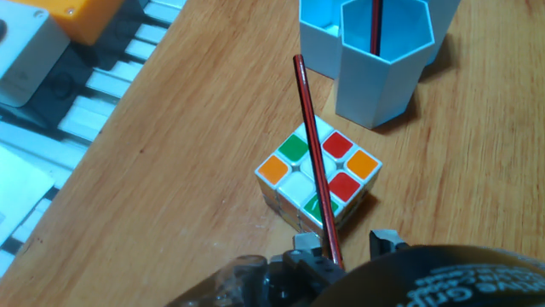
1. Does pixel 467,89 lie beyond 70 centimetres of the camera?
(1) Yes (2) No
(2)
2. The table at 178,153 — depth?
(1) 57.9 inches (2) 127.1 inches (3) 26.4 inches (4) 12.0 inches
(4)
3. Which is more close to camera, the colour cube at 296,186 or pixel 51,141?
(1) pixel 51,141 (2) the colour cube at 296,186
(2)
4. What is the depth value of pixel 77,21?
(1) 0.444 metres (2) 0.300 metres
(2)
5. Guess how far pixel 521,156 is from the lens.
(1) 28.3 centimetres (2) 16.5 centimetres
(1)
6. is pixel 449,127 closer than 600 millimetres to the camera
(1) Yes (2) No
(1)
